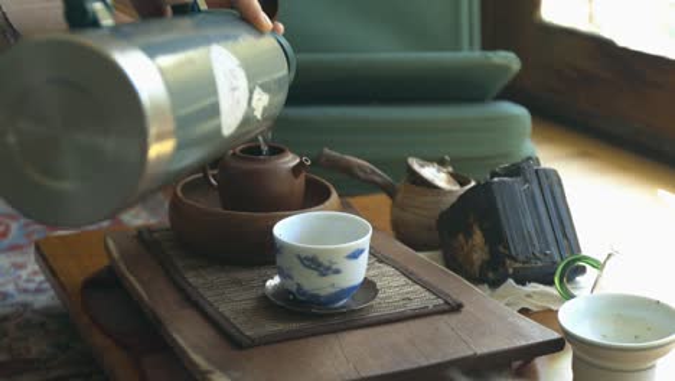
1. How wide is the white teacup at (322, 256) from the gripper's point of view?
The true width of the white teacup at (322, 256) is 7.4 centimeters.
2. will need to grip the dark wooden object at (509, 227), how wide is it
Side to side, the width of the dark wooden object at (509, 227) is about 11.3 centimeters.
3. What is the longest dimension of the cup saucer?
The physical length of the cup saucer comes to roughly 8.7 centimeters.
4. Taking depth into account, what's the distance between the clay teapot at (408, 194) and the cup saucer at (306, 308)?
The segment joining the clay teapot at (408, 194) and the cup saucer at (306, 308) has a length of 24.6 centimeters.
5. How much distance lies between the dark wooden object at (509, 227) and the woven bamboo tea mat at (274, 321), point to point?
The distance separating the dark wooden object at (509, 227) and the woven bamboo tea mat at (274, 321) is roughly 23.4 centimeters.
